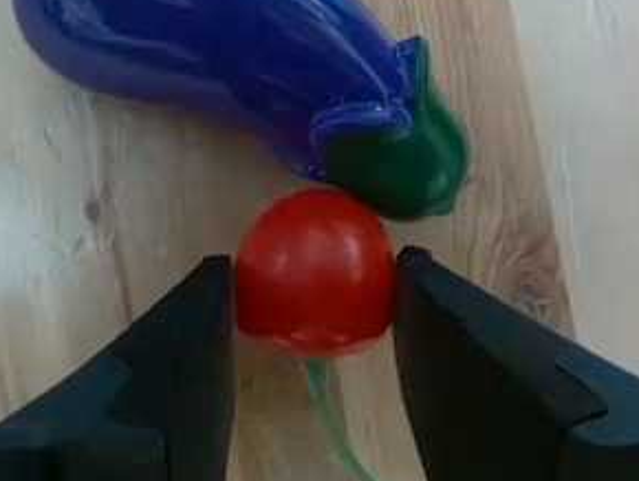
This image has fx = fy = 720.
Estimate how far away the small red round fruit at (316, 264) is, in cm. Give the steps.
Physical span ≈ 2.4 cm
Edge pixels: (316, 190), (316, 354)
Apparent span = 354 - 190 = 164 px
Distance from the camera = focal length × physical span / apparent span = 720 × 2.4 / 164 = 10.5 cm
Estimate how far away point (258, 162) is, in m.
0.12
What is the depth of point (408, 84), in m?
0.10
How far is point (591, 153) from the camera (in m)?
0.13
